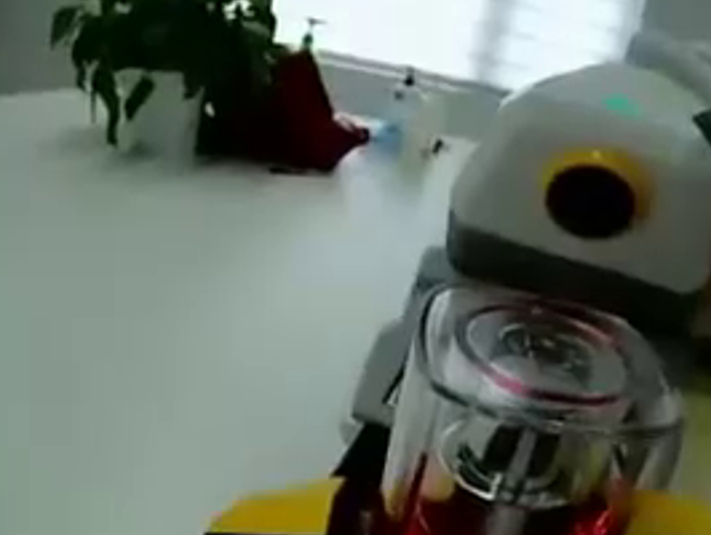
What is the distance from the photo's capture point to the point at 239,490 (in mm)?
259

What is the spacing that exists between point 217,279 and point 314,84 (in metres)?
0.557

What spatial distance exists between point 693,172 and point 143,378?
31.3 centimetres

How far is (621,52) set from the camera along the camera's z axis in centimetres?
204.8

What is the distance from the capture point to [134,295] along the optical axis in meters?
0.419

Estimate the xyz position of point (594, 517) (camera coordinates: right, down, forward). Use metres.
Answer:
(0.035, 0.040, 0.076)

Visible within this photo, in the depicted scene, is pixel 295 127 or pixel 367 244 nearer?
pixel 367 244

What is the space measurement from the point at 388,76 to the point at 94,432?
213.4 centimetres

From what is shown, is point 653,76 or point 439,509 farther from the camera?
point 653,76

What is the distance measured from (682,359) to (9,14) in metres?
3.124

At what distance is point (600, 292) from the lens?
151mm

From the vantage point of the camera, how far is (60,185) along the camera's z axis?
0.618 metres

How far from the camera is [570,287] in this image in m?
0.154

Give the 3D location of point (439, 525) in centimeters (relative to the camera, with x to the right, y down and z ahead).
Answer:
(1.1, 3.9, 7.9)

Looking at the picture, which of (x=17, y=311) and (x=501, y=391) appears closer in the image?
(x=501, y=391)

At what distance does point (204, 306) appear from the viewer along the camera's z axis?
42.9cm

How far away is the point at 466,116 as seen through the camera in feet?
7.275

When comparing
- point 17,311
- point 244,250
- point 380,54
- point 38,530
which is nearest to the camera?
point 38,530

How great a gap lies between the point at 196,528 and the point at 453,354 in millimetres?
200

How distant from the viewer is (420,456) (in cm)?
8.2

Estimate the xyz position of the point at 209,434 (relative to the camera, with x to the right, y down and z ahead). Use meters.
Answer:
(-0.082, 0.090, 0.294)

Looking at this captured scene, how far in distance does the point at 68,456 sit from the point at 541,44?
7.502ft

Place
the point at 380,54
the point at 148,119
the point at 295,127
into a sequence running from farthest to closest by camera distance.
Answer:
the point at 380,54 > the point at 295,127 > the point at 148,119
